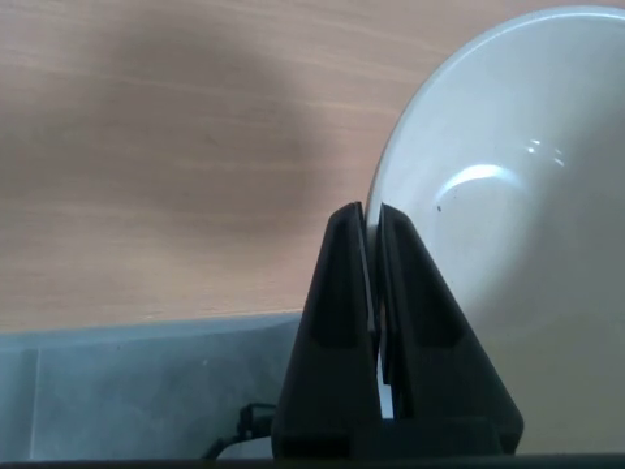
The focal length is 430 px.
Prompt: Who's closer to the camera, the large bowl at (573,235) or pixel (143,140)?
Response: large bowl at (573,235)

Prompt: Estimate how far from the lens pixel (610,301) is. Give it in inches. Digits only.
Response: 6.9

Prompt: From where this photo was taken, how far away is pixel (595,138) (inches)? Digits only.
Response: 6.7

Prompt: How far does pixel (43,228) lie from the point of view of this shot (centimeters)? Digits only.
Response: 24.0

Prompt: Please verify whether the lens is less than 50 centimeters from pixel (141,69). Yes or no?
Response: Yes

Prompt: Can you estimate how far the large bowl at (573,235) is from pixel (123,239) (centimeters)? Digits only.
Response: 23.6

